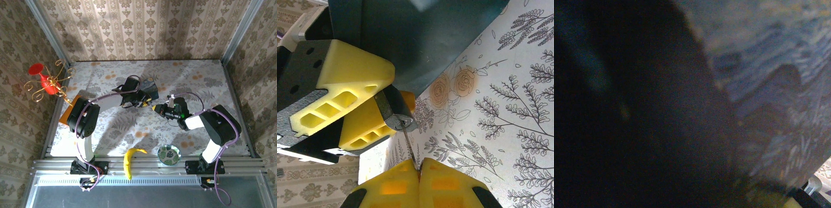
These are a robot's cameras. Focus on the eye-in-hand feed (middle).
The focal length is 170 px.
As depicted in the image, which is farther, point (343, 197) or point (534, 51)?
point (343, 197)

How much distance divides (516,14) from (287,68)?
0.503 feet

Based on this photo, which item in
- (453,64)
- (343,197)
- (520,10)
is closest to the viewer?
(520,10)

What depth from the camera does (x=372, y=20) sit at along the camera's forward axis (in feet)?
0.289

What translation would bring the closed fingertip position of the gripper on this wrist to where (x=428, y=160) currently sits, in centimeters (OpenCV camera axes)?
(0.5, -0.7, -0.6)

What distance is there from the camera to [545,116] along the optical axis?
98 mm

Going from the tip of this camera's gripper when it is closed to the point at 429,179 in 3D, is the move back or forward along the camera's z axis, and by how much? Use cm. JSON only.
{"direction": "back", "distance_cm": 2.3}

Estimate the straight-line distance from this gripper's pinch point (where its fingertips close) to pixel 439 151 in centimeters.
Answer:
9.9

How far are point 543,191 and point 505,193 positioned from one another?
2.5 centimetres

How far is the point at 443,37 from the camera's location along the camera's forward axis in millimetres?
94

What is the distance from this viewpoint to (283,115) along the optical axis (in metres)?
0.083

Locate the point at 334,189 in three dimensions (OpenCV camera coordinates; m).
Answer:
(-0.330, 0.339, 0.666)

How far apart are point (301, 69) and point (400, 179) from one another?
0.079 metres

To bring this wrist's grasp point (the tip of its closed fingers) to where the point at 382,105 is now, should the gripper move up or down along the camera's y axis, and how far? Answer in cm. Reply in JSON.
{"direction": "up", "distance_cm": 3.5}

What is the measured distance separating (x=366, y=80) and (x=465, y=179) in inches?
2.63

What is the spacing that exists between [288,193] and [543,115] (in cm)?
79.9

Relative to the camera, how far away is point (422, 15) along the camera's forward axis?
83mm

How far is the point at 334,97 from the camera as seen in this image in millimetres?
87

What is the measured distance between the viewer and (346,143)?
0.397 feet

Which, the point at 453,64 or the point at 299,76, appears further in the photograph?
the point at 453,64

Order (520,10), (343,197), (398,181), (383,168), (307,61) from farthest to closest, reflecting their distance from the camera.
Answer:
(343,197)
(383,168)
(520,10)
(307,61)
(398,181)

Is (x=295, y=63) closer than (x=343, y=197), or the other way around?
(x=295, y=63)

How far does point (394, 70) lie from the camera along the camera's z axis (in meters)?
0.102

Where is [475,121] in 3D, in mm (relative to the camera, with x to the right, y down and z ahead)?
(50, 15, 145)

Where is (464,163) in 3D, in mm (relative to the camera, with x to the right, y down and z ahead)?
(43, 54, 153)

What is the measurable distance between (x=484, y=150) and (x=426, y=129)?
9.2cm

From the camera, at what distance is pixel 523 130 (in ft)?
0.355
